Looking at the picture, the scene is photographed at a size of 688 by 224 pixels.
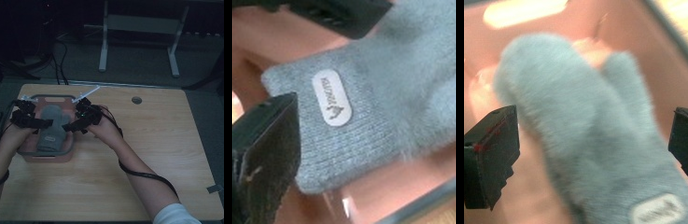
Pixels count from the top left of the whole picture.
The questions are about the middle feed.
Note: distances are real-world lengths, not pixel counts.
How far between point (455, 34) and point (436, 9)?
0.019 m

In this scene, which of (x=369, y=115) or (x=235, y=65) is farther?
(x=235, y=65)

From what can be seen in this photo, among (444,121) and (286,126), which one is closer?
(286,126)

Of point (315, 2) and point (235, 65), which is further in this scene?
point (235, 65)

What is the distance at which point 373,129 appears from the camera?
0.188 meters

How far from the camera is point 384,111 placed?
0.623 feet

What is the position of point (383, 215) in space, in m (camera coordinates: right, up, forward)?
(0.027, -0.069, 0.225)

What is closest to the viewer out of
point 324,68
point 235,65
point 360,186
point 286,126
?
point 286,126

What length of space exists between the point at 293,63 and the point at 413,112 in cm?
8.0

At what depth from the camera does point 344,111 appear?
0.192 metres

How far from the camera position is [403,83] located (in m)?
0.192

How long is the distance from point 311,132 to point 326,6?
0.079 meters

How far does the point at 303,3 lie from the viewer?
13.5cm

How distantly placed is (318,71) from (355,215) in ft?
0.333

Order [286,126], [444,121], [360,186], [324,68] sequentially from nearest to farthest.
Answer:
1. [286,126]
2. [444,121]
3. [324,68]
4. [360,186]

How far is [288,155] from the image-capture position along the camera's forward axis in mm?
90

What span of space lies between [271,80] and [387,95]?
0.071 metres

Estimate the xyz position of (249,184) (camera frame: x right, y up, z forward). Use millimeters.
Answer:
(-19, -15, 71)

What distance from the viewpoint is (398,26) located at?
0.201 meters

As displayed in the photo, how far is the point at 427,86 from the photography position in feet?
0.623

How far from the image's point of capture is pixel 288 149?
9.0 centimetres

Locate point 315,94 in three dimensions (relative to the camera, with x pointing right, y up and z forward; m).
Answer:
(-0.016, 0.010, 0.198)

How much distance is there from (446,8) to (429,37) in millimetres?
22
